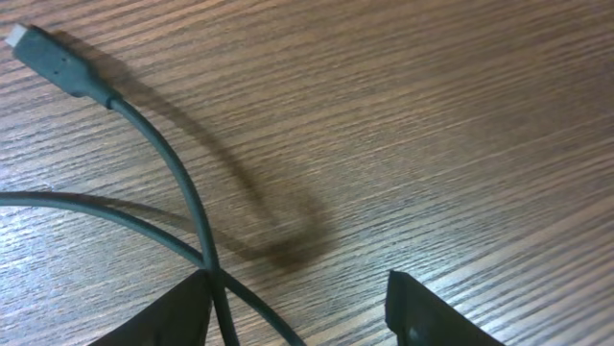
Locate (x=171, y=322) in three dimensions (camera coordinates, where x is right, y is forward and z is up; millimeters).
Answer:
(-28, 65, -32)

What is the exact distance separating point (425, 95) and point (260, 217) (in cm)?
8.1

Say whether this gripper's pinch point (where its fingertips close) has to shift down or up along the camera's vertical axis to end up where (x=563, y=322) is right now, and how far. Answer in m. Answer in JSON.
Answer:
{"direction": "down", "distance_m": 0.033}

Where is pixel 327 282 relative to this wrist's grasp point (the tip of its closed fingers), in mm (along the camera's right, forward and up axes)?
(9, 27, -8)

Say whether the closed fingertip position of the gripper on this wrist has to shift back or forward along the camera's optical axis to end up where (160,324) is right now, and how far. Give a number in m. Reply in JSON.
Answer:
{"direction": "back", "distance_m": 0.034}

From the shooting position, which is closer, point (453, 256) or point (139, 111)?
point (139, 111)

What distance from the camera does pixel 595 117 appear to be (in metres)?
0.14

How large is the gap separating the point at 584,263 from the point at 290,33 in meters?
0.16

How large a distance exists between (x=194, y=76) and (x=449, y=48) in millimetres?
100

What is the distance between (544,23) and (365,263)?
0.414 ft

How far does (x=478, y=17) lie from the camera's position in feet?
0.41

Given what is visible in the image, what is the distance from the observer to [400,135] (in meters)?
0.12

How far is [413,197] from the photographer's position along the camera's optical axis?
0.13 meters

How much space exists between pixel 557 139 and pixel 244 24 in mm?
140

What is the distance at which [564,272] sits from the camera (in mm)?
138

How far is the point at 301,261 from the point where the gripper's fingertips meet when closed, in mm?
24

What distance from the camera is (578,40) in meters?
0.13

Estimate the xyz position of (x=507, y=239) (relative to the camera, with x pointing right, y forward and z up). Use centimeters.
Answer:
(8.7, 13.3, -2.9)

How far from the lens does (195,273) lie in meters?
0.09

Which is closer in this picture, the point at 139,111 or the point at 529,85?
the point at 139,111

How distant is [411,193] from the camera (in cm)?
12.5

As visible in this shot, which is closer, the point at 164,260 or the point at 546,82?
the point at 164,260

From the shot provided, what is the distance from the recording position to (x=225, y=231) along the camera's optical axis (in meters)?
0.11

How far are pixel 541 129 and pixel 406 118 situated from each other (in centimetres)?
6.3

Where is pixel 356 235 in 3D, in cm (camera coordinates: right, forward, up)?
(2.1, 12.2, -2.5)
